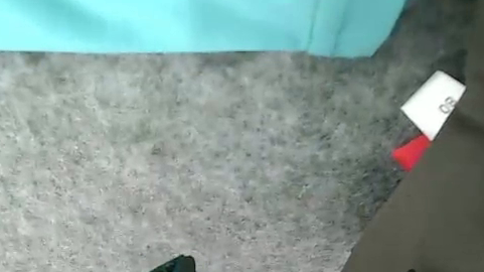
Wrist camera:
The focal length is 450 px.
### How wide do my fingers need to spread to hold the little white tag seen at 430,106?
Close to 0.010 metres.

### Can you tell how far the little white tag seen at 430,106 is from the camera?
0.125 metres from the camera.

